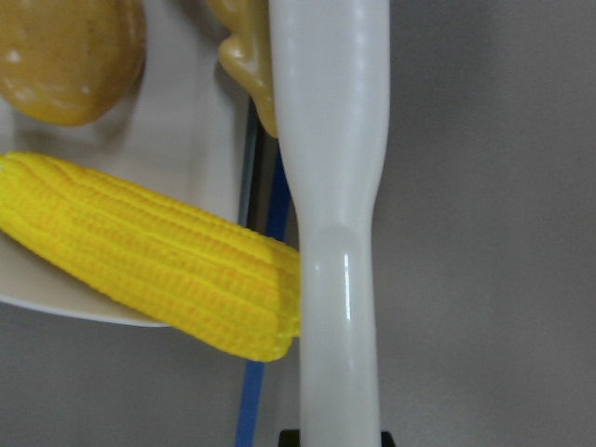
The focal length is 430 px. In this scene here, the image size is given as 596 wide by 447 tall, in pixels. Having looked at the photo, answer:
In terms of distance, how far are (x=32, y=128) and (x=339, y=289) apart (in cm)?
18.5

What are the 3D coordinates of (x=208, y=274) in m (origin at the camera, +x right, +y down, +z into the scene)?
(-0.034, 0.020, 0.161)

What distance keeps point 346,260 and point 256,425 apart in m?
0.157

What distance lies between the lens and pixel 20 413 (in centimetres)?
25.2

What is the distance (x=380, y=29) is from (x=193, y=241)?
100 millimetres

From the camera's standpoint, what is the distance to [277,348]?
16.5cm

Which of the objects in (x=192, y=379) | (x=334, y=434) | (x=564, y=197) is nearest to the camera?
(x=334, y=434)

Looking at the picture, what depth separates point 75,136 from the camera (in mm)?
215

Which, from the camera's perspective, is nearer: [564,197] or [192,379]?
[564,197]

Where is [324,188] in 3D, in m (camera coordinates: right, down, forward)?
(0.008, -0.010, 0.132)

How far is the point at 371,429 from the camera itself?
12.8 cm

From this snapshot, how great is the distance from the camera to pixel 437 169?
20.6 centimetres

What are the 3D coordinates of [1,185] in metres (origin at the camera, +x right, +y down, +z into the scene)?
(-0.123, -0.015, 0.177)

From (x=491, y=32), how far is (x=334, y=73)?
4.07 inches

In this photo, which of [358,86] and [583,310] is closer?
[358,86]

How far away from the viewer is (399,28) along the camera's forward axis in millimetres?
196

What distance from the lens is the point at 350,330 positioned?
12.6 cm

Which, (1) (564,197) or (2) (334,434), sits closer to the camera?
(2) (334,434)

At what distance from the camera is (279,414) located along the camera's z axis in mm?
238

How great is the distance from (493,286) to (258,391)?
0.444ft

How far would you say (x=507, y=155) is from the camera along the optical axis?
202 millimetres

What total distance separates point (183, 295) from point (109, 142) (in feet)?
0.325

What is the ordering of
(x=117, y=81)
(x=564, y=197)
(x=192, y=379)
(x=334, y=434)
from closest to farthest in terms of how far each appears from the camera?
1. (x=334, y=434)
2. (x=117, y=81)
3. (x=564, y=197)
4. (x=192, y=379)
